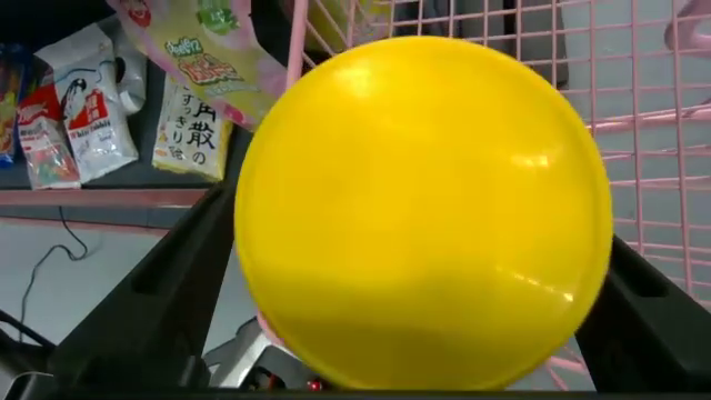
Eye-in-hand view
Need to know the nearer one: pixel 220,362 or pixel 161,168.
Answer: pixel 161,168
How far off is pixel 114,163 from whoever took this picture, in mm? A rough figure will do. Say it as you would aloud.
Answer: five hundred sixty-six millimetres
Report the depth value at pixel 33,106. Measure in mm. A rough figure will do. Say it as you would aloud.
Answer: six hundred fourteen millimetres
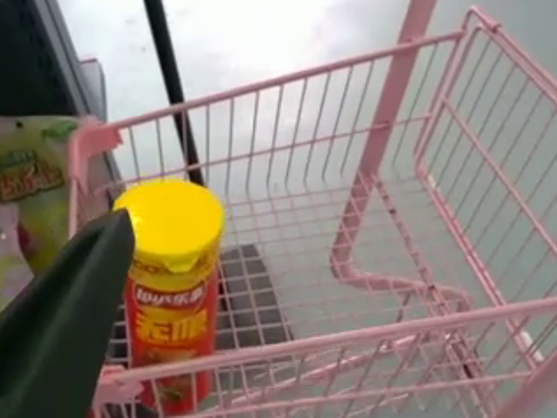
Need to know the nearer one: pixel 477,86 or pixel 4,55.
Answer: pixel 4,55
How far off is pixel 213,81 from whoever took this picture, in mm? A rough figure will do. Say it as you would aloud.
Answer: one thousand nine hundred ninety-four millimetres
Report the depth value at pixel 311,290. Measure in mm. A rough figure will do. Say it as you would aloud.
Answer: one thousand two hundred eighty-five millimetres
